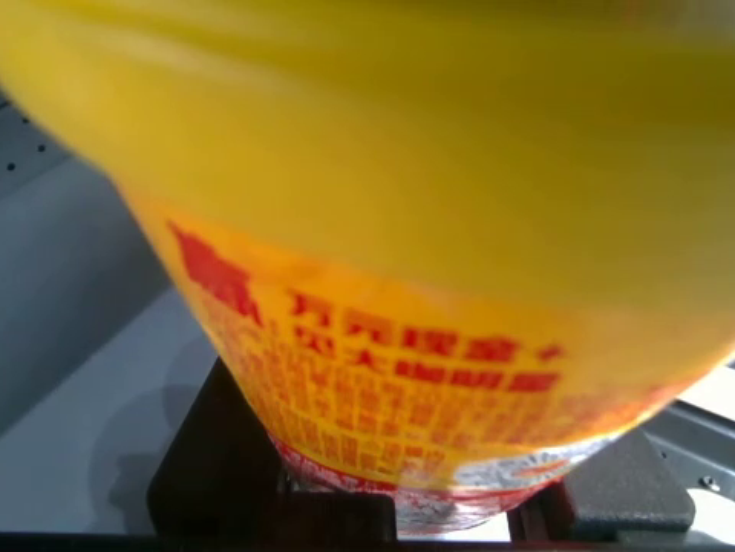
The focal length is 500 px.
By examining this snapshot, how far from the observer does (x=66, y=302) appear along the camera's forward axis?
0.982ft

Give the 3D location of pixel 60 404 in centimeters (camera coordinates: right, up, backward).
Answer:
(-16.4, -6.8, -25.9)

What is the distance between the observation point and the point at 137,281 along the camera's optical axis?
0.315m

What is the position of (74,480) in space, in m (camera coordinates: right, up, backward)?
(-0.143, -0.100, -0.237)

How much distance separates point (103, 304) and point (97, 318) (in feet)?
0.034

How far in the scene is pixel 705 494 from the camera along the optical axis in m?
0.380

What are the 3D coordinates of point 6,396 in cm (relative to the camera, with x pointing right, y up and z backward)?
(-19.4, -6.5, -26.0)

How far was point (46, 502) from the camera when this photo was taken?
228mm

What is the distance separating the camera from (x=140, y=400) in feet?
0.872

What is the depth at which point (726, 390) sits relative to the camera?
417 millimetres

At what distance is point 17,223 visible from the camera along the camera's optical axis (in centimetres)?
33.1

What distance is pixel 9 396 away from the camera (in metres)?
0.260

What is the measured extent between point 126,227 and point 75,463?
163 millimetres

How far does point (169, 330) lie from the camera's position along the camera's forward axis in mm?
294

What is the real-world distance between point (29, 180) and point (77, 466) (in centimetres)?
22.6
